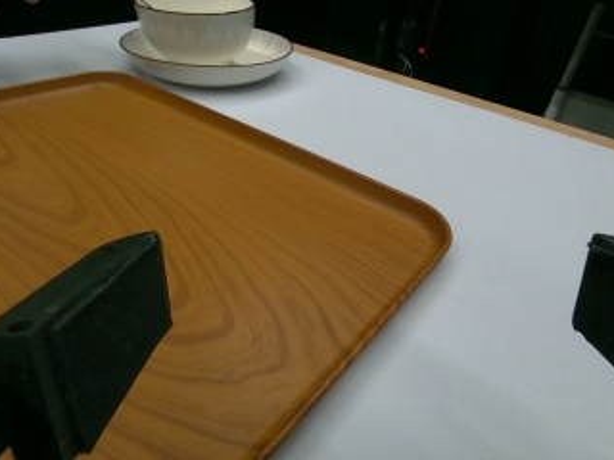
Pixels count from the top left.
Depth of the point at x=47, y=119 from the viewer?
12.5 in
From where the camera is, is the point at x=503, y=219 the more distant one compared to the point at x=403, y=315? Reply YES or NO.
YES
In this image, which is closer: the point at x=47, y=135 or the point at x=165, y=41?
The point at x=47, y=135
